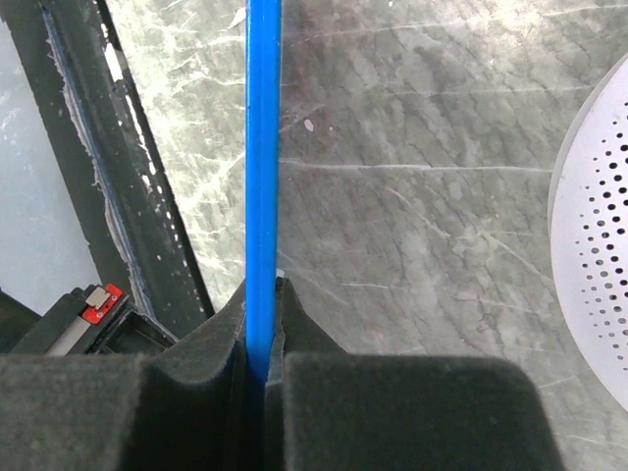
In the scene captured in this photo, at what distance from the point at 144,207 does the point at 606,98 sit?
32.0 centimetres

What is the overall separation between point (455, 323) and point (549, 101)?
5.09 inches

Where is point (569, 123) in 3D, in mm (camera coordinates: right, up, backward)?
(123, 54, -213)

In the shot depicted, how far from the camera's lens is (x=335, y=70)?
25.8 cm

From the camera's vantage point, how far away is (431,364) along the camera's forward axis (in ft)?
0.11

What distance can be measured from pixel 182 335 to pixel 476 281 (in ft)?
0.81

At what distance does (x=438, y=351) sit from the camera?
0.27 metres

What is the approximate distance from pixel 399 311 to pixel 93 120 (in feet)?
0.99

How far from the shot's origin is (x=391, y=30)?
23.9 cm

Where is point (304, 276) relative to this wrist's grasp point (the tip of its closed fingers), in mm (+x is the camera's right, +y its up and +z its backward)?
(9, -10, -150)

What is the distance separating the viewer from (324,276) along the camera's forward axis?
29.1 centimetres

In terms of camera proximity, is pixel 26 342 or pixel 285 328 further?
pixel 26 342

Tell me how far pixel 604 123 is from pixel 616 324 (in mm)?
73

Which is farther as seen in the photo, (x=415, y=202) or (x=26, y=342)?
(x=415, y=202)

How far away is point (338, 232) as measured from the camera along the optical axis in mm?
280

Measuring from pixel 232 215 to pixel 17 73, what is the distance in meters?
0.28

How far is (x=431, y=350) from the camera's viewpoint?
0.882 ft

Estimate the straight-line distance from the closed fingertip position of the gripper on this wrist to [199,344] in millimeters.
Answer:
65

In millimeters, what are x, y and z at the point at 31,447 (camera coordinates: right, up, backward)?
(-20, -15, -28)

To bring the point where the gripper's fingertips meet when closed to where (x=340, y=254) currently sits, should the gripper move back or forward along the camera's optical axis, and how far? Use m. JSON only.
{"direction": "forward", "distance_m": 0.134}

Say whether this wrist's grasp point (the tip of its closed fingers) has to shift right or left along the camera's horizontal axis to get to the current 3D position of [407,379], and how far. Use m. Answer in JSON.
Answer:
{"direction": "right", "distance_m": 0.023}

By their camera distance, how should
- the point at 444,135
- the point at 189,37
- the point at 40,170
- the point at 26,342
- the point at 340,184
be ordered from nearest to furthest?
the point at 26,342
the point at 444,135
the point at 340,184
the point at 189,37
the point at 40,170

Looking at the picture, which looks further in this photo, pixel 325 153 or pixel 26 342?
pixel 325 153

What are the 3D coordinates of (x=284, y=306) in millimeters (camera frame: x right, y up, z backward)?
(-8, -18, -111)

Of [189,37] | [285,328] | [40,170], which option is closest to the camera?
[285,328]

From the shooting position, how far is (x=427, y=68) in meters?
0.23

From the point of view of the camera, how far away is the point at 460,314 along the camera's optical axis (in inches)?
10.06
